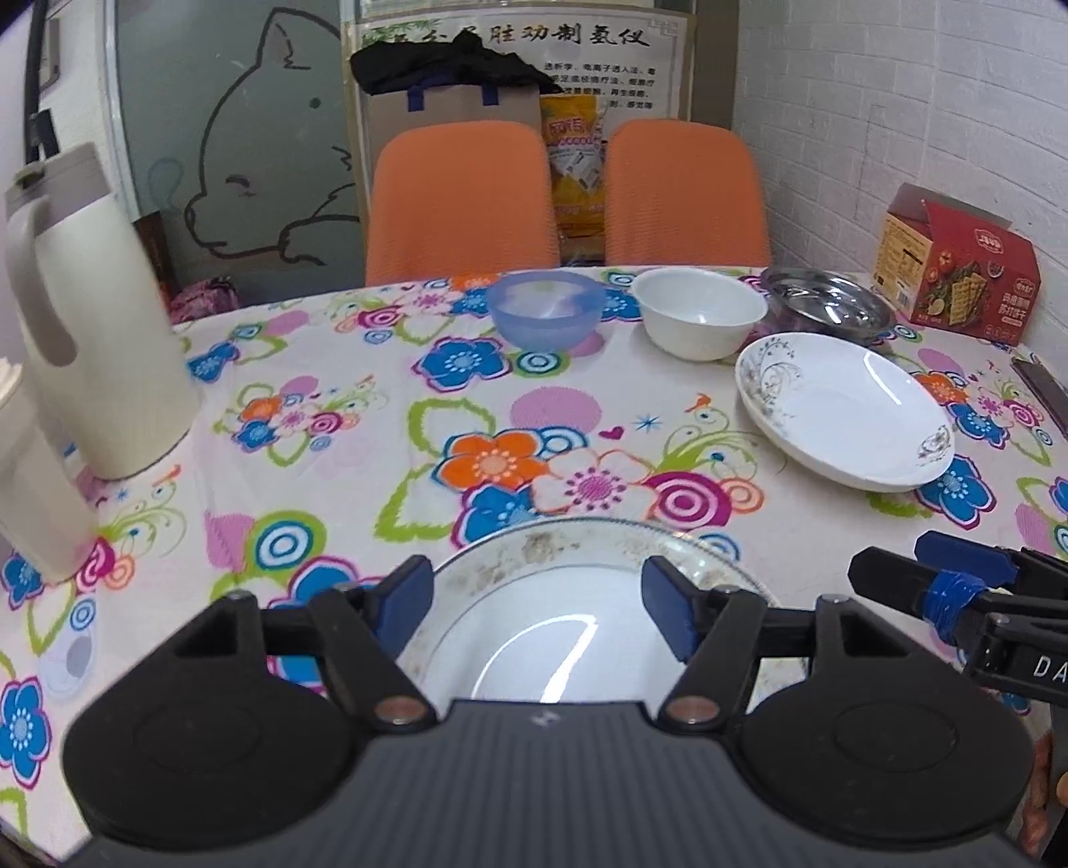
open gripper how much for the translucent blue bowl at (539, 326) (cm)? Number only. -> 8.7
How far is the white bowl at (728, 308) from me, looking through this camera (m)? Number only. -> 0.425
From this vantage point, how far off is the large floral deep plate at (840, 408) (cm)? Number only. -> 35.4
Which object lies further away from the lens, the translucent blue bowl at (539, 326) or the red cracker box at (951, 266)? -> red cracker box
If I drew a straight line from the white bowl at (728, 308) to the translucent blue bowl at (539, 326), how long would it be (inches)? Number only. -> 7.3
